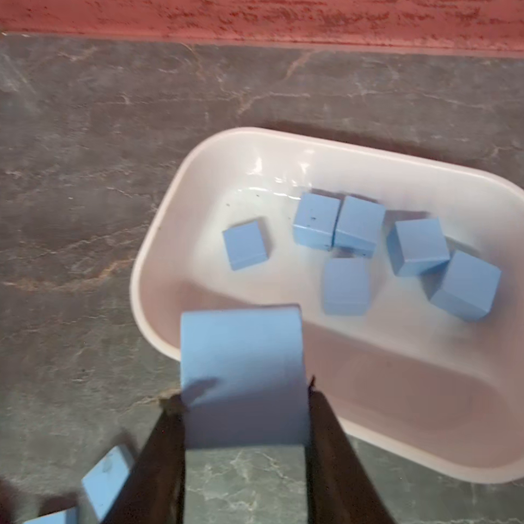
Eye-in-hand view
(1) If the light blue building block located at (464, 290) were pushed to the right in the image, would it end up nearer the photo's centre?
Solution: no
(2) Does nudging the light blue building block located at (464, 290) on its left side, as the camera sees it, move it closer or farther, relative to the matte sky-blue cube located at (319, 209)?
Solution: farther
